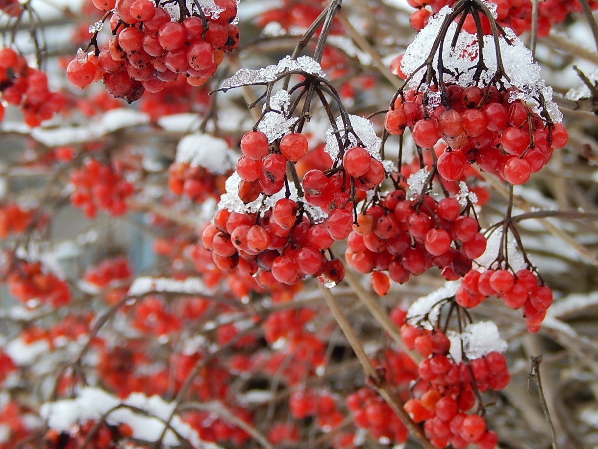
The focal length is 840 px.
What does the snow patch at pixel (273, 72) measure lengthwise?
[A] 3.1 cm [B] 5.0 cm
A

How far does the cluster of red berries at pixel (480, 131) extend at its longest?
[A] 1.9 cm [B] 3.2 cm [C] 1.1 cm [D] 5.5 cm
D

